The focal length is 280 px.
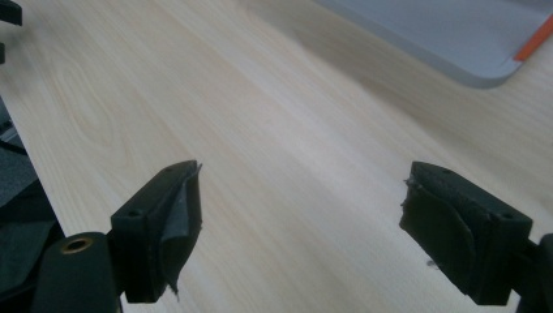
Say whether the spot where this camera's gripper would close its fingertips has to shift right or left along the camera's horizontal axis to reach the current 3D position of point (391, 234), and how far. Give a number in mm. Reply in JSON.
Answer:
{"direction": "right", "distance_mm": 64}

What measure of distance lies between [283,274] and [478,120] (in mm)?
173

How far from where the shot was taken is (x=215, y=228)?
197 mm

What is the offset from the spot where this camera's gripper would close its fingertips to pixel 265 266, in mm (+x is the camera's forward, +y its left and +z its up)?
(69, 16, -64)

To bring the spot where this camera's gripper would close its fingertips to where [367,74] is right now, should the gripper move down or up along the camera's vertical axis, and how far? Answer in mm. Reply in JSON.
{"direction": "up", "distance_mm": 73}

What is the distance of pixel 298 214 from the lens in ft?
0.631

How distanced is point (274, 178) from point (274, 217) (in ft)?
0.094

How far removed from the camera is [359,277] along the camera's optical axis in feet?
0.560

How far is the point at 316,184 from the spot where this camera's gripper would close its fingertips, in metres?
0.090

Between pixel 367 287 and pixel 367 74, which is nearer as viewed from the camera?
pixel 367 287

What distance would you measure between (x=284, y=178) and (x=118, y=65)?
21.1 centimetres

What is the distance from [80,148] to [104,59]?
4.03 inches

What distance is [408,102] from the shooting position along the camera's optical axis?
215 millimetres

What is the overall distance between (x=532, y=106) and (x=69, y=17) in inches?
18.12

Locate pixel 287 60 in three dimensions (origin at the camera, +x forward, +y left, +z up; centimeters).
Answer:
(25.1, -1.0, 8.5)

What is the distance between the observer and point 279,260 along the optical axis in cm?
18.2

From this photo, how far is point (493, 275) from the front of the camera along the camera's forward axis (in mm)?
67

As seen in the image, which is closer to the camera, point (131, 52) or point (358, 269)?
point (358, 269)

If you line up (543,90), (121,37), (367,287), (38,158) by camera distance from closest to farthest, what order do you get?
(367,287), (543,90), (38,158), (121,37)

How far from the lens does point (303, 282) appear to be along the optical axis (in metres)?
0.174

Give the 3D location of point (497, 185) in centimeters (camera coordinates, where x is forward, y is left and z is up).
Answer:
(18.0, -14.2, -1.9)

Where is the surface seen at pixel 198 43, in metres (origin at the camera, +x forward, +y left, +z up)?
(0.278, 0.076, 0.110)

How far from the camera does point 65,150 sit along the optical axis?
0.247m

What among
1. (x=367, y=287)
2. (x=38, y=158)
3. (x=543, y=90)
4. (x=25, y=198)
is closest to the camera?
(x=367, y=287)

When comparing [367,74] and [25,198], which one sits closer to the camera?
[367,74]

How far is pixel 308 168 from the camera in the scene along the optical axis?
205 millimetres

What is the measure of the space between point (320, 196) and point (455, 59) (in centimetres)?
15.5
